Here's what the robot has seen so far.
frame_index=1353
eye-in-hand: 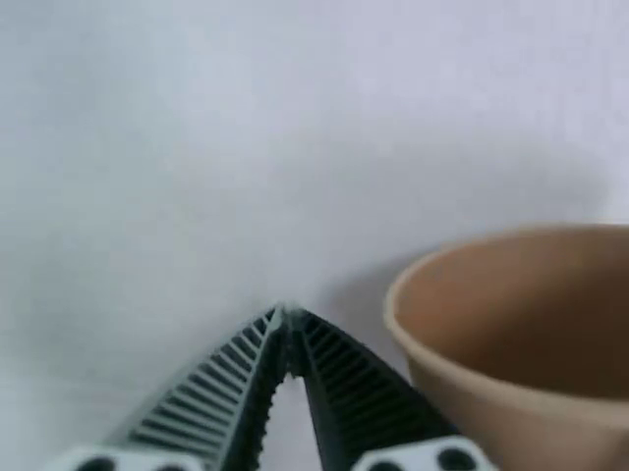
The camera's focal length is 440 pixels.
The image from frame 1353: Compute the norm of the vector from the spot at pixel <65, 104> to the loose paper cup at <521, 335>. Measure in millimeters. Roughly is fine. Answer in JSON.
{"result_mm": 154}

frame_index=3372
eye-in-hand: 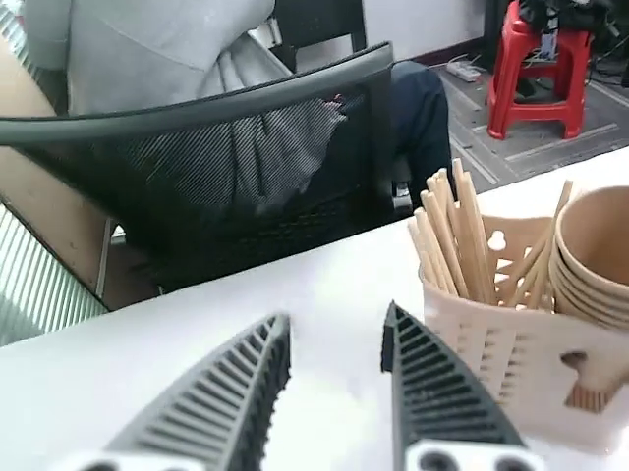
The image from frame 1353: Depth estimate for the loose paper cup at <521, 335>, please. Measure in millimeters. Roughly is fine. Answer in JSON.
{"result_mm": 132}

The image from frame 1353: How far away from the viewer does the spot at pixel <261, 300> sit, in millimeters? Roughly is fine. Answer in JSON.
{"result_mm": 139}

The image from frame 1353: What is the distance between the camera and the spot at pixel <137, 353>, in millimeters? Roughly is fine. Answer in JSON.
{"result_mm": 148}

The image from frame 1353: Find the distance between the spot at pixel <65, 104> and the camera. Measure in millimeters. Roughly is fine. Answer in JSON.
{"result_mm": 136}

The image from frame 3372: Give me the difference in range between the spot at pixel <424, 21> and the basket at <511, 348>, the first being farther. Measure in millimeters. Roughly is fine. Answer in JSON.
{"result_mm": 1952}

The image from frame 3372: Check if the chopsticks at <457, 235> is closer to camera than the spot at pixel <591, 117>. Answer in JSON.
{"result": true}

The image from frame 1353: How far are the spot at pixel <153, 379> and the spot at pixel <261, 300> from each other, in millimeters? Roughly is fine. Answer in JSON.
{"result_mm": 47}

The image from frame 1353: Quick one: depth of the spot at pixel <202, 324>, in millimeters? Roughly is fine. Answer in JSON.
{"result_mm": 143}

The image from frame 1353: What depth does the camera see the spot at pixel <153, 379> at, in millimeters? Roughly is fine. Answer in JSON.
{"result_mm": 148}

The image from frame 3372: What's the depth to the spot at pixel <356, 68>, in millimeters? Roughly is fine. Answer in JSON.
{"result_mm": 444}

